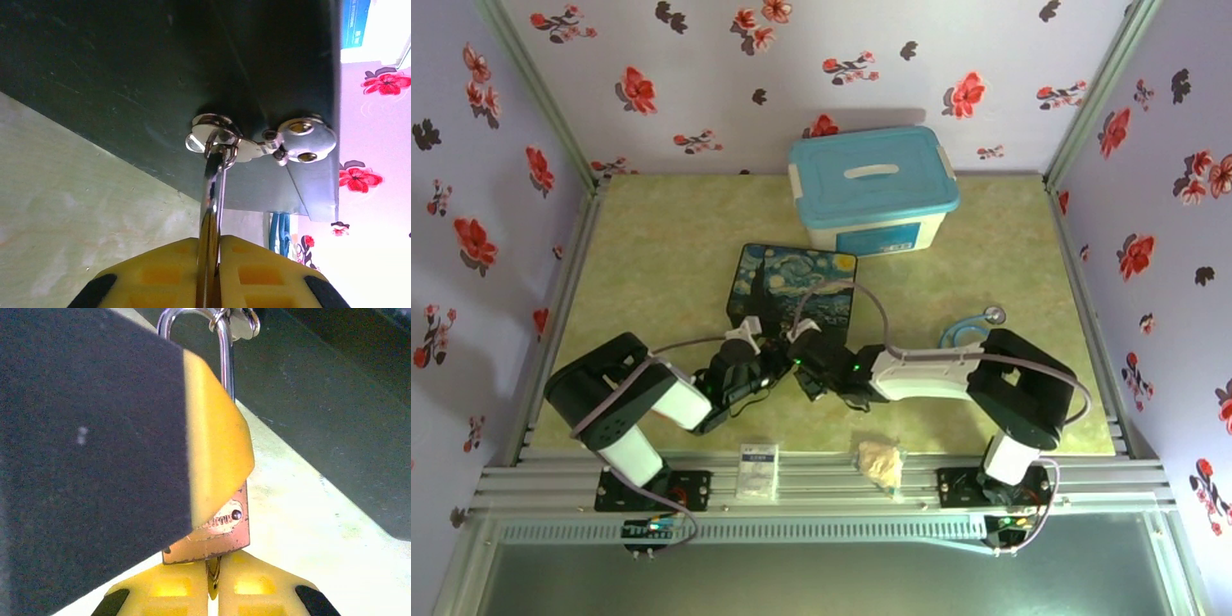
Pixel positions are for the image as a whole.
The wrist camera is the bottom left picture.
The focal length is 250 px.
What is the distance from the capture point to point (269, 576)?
0.226 feet

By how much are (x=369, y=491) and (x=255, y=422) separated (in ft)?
0.200

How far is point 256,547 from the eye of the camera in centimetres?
12.0

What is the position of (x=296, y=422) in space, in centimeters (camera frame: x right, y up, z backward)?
(3.9, 1.8, -10.8)

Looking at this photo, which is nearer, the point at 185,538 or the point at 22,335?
the point at 22,335

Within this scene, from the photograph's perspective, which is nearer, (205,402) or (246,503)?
(205,402)

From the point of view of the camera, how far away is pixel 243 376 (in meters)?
0.113

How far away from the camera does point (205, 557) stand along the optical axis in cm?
7.4

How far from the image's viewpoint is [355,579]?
0.382ft

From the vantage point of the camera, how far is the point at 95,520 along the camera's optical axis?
4.2cm

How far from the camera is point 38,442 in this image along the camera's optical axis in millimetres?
38

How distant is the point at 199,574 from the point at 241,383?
0.086 metres

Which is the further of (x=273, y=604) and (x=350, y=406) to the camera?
(x=350, y=406)

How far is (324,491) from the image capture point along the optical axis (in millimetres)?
125

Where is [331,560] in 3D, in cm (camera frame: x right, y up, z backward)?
(5.9, -4.7, -11.8)

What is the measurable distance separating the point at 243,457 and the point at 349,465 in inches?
2.43

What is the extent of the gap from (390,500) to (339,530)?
0.096ft
